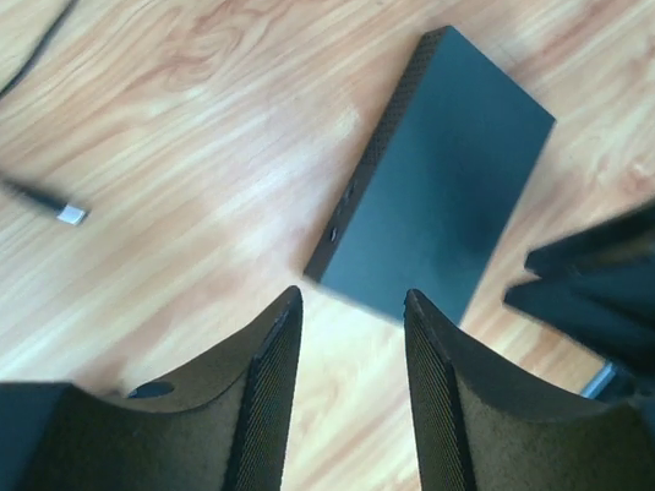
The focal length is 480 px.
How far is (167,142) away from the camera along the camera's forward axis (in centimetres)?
23.3

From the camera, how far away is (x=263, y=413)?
0.086m

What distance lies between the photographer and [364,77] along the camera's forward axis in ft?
0.864

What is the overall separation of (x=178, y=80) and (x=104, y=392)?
15.8 cm

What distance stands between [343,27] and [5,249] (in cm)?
19.5

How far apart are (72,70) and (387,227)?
16.5 cm

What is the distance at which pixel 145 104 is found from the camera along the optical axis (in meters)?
0.226

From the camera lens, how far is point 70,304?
0.757 feet

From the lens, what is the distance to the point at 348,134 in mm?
266

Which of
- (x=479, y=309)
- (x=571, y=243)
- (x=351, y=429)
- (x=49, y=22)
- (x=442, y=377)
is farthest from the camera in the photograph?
(x=479, y=309)

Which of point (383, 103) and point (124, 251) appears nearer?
point (124, 251)

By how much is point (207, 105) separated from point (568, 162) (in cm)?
25.3

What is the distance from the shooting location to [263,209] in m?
0.257

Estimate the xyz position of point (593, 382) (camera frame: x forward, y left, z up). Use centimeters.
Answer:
(38.9, -22.4, -11.6)

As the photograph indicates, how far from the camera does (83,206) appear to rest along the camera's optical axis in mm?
225

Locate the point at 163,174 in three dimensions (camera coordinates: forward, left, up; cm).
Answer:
(23.5, 7.9, 3.5)

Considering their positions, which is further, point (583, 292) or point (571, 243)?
point (571, 243)

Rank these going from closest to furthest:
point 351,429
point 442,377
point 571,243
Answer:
point 442,377, point 571,243, point 351,429

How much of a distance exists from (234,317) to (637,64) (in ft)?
1.127

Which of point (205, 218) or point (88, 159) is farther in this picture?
point (205, 218)

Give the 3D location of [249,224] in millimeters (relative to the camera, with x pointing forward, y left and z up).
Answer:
(255, 41, 11)

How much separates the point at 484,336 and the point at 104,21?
11.47 inches

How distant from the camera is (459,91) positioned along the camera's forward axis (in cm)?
25.9
